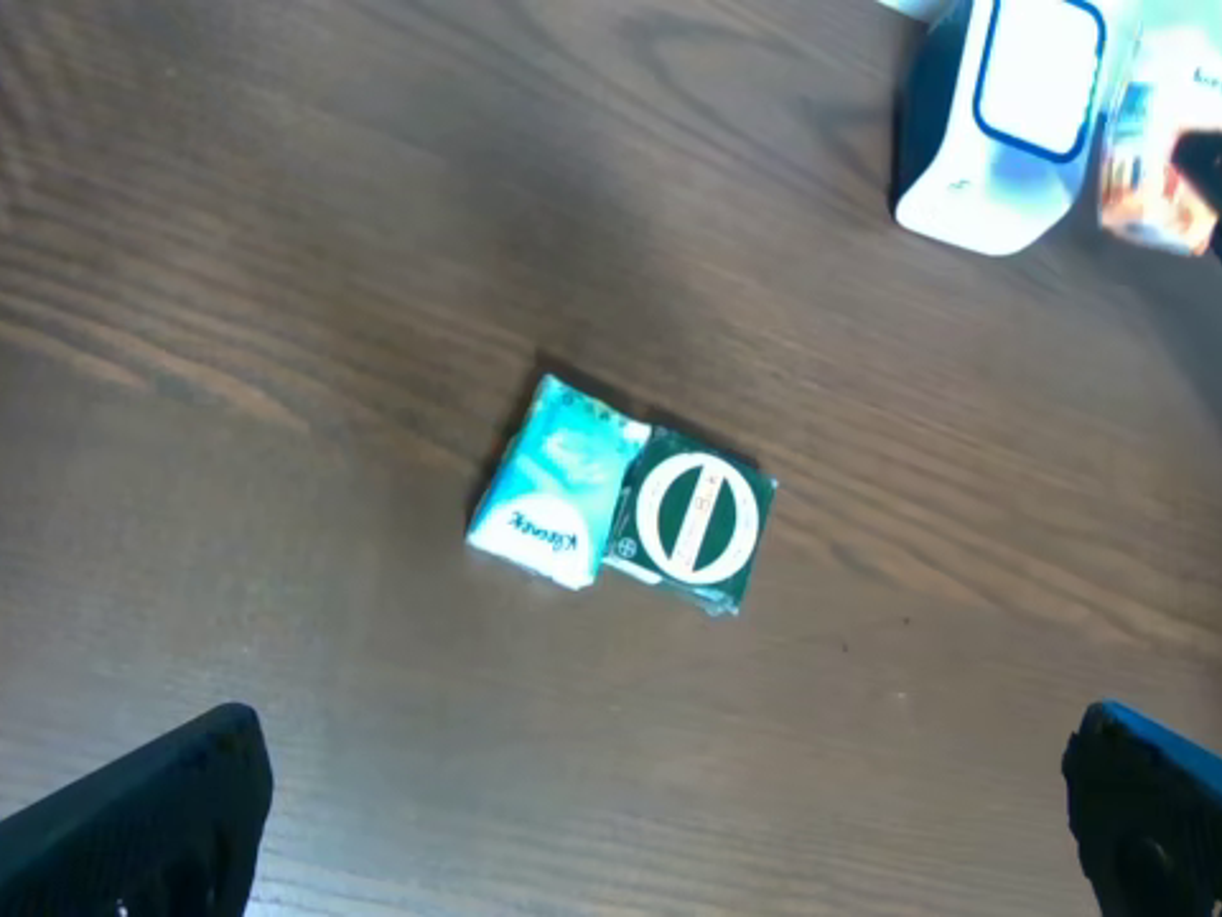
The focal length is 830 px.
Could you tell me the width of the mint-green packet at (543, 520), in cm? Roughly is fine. About 5 cm.
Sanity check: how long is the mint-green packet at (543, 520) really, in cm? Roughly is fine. About 7 cm.
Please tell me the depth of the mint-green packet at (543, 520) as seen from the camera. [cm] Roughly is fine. About 33 cm.
